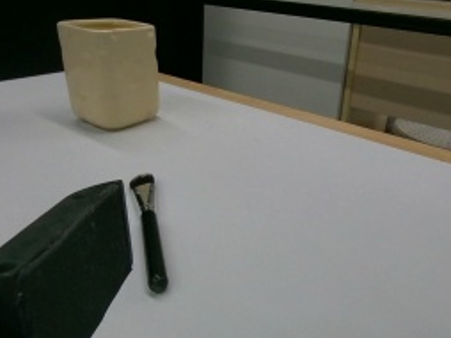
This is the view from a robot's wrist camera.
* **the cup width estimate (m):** 0.096
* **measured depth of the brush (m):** 0.255
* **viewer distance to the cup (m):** 0.403
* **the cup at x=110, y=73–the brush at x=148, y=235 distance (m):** 0.224
